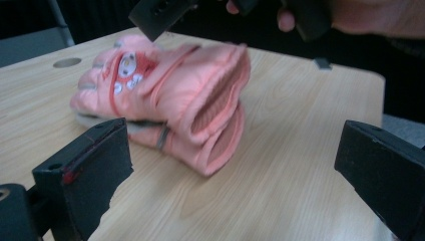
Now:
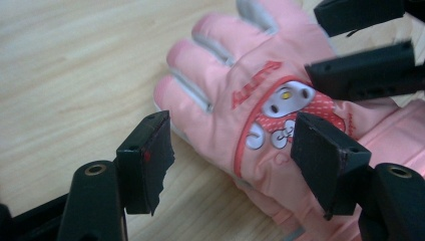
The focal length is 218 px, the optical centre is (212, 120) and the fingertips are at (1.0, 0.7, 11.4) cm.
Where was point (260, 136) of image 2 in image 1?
[120, 87]
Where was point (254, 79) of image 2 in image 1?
[110, 63]
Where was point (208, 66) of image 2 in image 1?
[95, 71]
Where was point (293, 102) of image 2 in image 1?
[131, 65]
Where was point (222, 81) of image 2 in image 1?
[99, 74]
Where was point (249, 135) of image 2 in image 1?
[114, 88]
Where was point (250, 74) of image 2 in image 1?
[108, 62]
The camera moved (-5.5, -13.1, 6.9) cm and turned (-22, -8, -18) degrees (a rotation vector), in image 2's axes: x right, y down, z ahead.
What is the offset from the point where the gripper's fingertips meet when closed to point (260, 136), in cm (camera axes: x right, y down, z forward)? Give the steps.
Same point in image 1: (120, 87)
Lens distortion: small
With the camera's turn undone = (120, 87) rotated by (22, 8, 18) degrees = (172, -31)
Shift in y = -31 - 136 = -167 px
Pixels from centre = -31 - 120 = -151 px
Depth = (focal length * move down - pixels from centre * move ahead) / shift = (218 * (-13.1) - (-151) * 6.9) / (-167) = (-2855.8 - (-1041.9)) / (-167) = -1813.9 / (-167) = 10.9 cm
Right of the camera = (x - centre x) * depth / focal length = (260 - 212) * 10.9 / 218 = 2.4 cm
Down from the camera = (y - centre y) * depth / focal length = (136 - 120) * 10.9 / 218 = 0.8 cm
From the fingertips = (right, down, depth) - fingertips = (2.4, 0.8, 10.9) - (1.0, 0.7, 11.4) = (1.4, 0.1, -0.5) cm
Between the fingers? yes
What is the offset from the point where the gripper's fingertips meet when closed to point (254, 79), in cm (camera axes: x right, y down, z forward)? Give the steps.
Same point in image 1: (110, 63)
Lens distortion: small
With the camera's turn undone = (110, 63) rotated by (22, 8, 18) degrees = (167, -67)
Shift in y = -67 - 79 = -146 px
Pixels from centre = -67 - 120 = -187 px
Depth = (focal length * move down - pixels from centre * move ahead) / shift = (218 * (-13.1) - (-187) * 6.9) / (-146) = (-2855.8 - (-1290.3)) / (-146) = -1565.5 / (-146) = 10.7 cm
Right of the camera = (x - centre x) * depth / focal length = (254 - 212) * 10.7 / 218 = 2.1 cm
Down from the camera = (y - centre y) * depth / focal length = (79 - 120) * 10.7 / 218 = -2.0 cm
From the fingertips = (right, down, depth) - fingertips = (2.1, -2.0, 10.7) - (1.0, 0.7, 11.4) = (1.1, -2.7, -0.7) cm
Between the fingers? no
